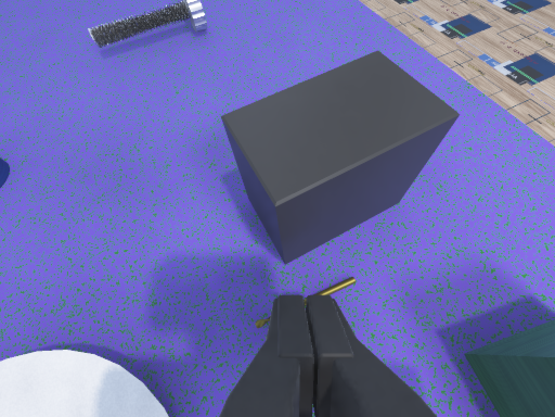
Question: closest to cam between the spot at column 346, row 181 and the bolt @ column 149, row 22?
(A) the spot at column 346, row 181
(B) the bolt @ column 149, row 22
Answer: A

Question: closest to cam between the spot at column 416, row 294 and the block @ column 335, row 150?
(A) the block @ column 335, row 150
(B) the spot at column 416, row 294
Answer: A

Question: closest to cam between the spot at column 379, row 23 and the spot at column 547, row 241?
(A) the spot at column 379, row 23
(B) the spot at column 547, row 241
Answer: B

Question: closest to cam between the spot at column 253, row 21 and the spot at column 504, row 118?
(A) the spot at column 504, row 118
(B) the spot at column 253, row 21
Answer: A

